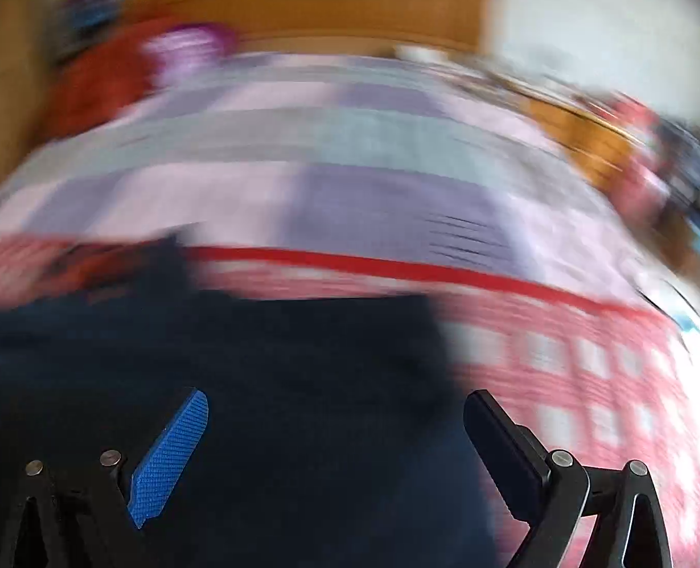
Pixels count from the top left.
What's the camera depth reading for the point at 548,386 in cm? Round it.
24 cm
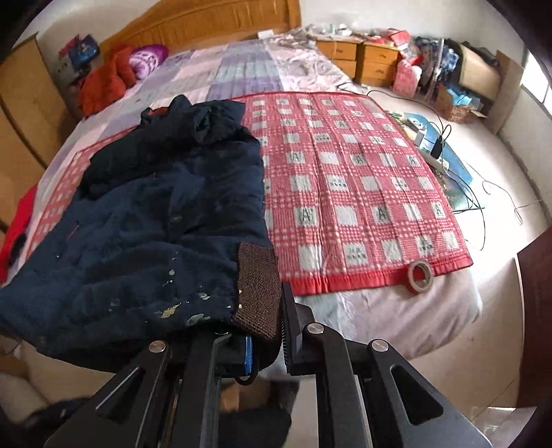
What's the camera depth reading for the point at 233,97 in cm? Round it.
70 cm
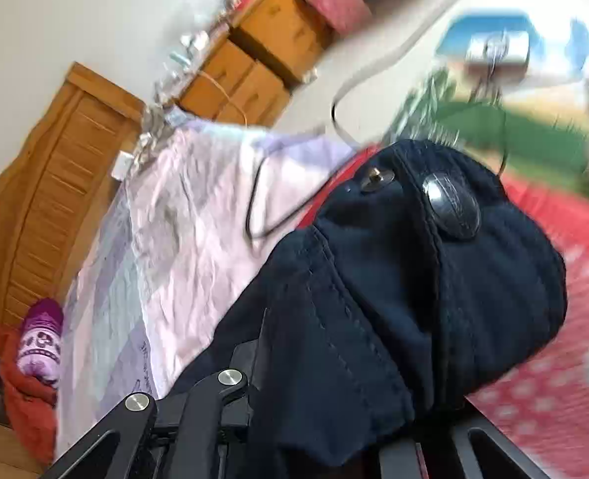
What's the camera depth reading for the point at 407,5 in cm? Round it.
113 cm
